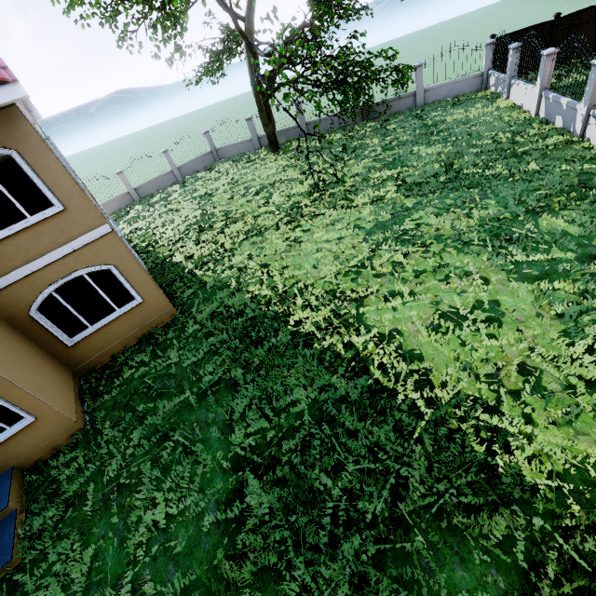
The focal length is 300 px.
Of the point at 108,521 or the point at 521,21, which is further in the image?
the point at 521,21

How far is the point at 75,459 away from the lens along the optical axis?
672 cm

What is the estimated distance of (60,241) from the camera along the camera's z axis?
7.21 metres

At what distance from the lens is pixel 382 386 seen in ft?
20.0

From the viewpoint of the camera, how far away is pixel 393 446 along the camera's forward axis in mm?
4938

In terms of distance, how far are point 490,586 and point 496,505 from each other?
0.95 meters

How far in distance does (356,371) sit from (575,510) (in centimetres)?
372

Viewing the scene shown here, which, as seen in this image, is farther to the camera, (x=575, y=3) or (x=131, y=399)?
(x=575, y=3)

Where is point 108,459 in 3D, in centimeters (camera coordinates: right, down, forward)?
(-412, 351, 648)

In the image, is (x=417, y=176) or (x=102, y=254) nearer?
(x=102, y=254)

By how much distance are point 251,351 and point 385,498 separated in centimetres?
415

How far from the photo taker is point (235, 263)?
11.1m

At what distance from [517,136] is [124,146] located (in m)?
67.5

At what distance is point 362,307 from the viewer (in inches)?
297

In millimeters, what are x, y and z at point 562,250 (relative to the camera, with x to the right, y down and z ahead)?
(6380, -1132, 7176)

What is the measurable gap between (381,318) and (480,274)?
2.68 metres

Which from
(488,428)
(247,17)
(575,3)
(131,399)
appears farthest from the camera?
(575,3)

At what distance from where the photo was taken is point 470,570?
12.8 feet

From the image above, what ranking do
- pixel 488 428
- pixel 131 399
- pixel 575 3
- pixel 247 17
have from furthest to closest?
pixel 575 3, pixel 247 17, pixel 131 399, pixel 488 428

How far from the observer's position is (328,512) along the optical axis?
14.8 ft

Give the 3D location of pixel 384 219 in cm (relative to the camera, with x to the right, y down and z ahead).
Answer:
(302, -276, 1045)

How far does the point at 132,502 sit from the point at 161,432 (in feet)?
4.42

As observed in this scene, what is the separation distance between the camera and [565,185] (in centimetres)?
879
